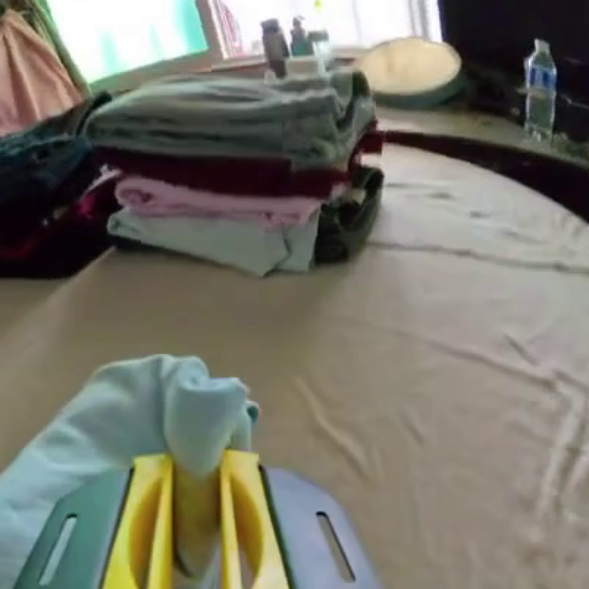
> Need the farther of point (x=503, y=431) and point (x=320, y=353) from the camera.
Out of point (x=503, y=431) and point (x=320, y=353), the one further from the camera is point (x=320, y=353).
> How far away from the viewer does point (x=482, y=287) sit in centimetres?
Relative to the camera, point (x=482, y=287) sits at a depth of 49.4 centimetres.
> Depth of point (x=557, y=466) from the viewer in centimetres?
Point (x=557, y=466) sits 28.9 centimetres from the camera.
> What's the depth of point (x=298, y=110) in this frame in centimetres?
The camera sees point (x=298, y=110) at a depth of 49.4 centimetres.
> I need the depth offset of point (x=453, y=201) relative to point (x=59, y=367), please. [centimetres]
Relative to the camera, point (x=453, y=201) is deeper than point (x=59, y=367) by 28.1 centimetres.
